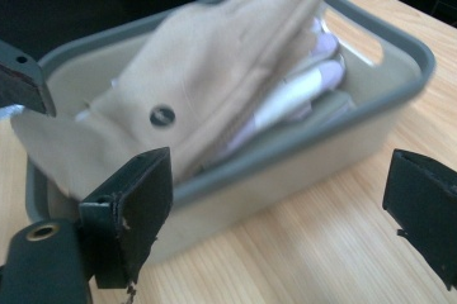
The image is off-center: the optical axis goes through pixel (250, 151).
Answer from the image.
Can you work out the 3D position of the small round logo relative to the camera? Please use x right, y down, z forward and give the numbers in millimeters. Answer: -59, -25, 186
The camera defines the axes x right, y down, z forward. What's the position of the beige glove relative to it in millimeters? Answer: -19, -73, 195
